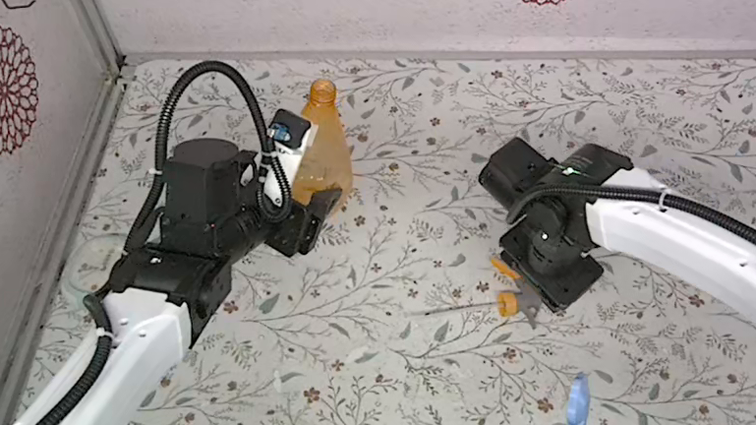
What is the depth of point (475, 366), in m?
0.903
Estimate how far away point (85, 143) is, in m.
1.189
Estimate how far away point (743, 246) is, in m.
0.529
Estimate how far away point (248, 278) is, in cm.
97.4
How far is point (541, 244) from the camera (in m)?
0.721
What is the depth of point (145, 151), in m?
1.111
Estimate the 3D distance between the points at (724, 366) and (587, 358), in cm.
16.7
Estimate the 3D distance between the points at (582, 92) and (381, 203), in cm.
38.4
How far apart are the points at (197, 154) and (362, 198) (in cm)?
44.6
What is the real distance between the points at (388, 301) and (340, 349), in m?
0.087
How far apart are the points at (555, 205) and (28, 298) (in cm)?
78.2
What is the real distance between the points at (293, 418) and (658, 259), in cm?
50.2
